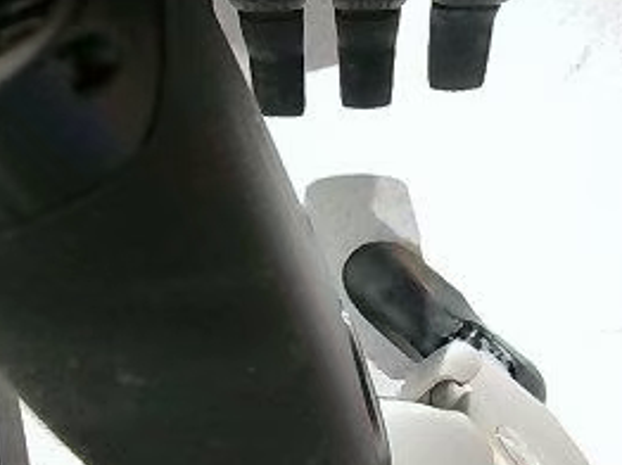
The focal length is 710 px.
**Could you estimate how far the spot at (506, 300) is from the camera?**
61.6 cm

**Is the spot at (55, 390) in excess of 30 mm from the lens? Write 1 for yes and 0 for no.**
1

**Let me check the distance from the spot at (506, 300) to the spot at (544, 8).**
25.0 cm

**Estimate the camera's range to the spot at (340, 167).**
66.1 cm

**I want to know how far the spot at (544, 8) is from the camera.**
61.0 cm

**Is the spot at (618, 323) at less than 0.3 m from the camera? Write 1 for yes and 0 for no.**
0

